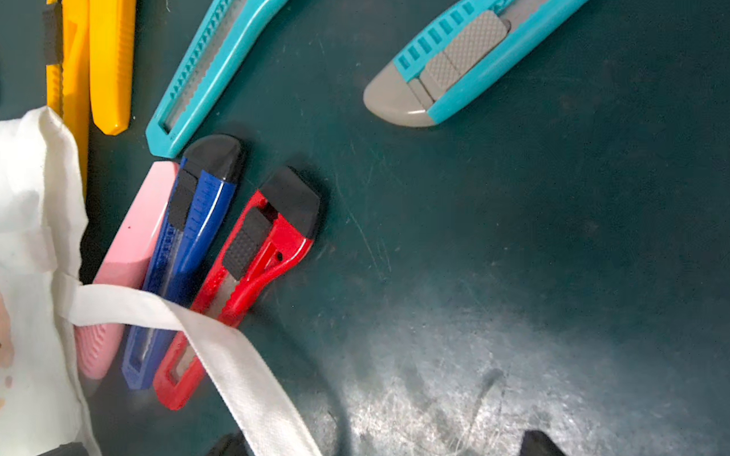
Q: Which one's nearer, the handle strap seen at (244, 378) or the pink knife seen at (137, 236)?
[A] the pink knife
[B] the handle strap
A: [B]
Q: The pink knife seen at (137, 236) from the handle strap seen at (244, 378), distance?
[A] 18.3 centimeters
[B] 11.6 centimeters
A: [B]
Q: From the camera, how far is the spot at (203, 177)?
[A] 20.6 centimeters
[B] 14.0 centimeters
A: [A]
Q: If you measured from the camera, how much farther would the spot at (391, 6) be than the spot at (548, 231)?
A: 2.5 centimeters
Q: Estimate, in the real 3D scene, the distance from the spot at (541, 397) to the spot at (467, 74).
[A] 4.2 centimeters
[B] 12.5 centimeters
[C] 7.3 centimeters
[D] 2.5 centimeters
A: [B]
Q: Check: the spot at (102, 450) nearer than 40 centimeters to camera?
[A] No
[B] Yes
A: [B]
